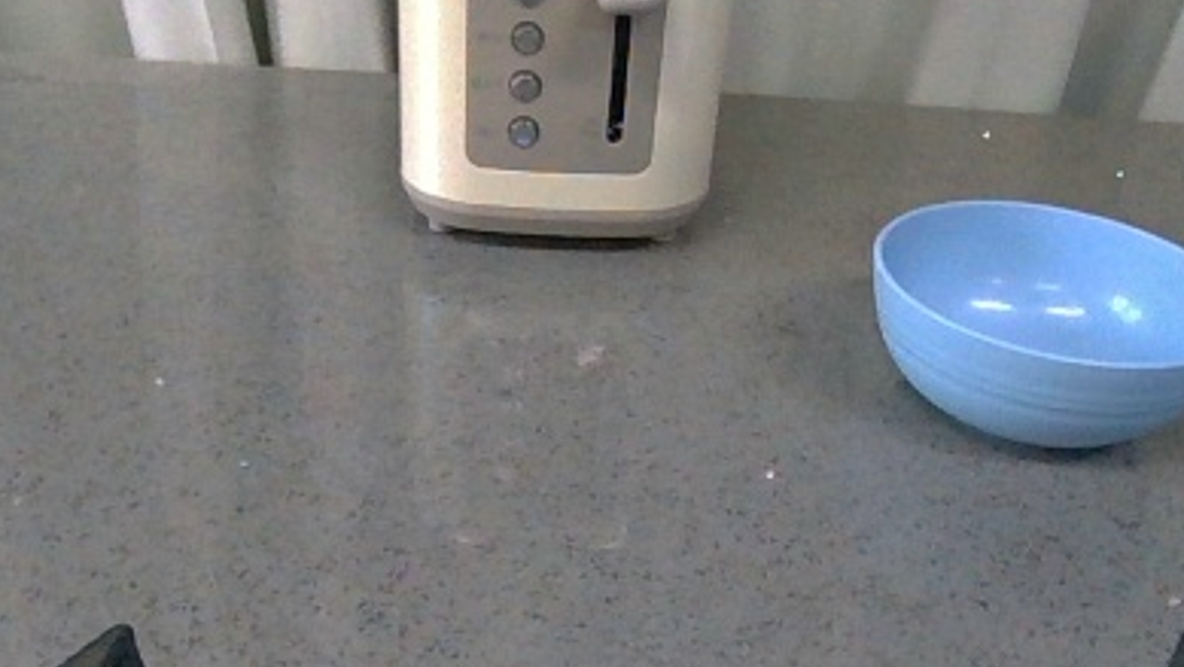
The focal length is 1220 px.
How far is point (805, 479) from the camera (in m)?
0.430
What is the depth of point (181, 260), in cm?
56.0
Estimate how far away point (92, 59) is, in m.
0.812
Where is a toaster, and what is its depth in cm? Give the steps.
Pixel: (567, 7)
Edge pixels: (400, 1), (728, 14)
Size in pixels = √((728 - 400)² + (14 - 1)²) = 328 px
Real size ≈ 14.2 cm
Depth = focal length × real size / size in pixels = 1220 × 14.2 / 328 = 52.8 cm
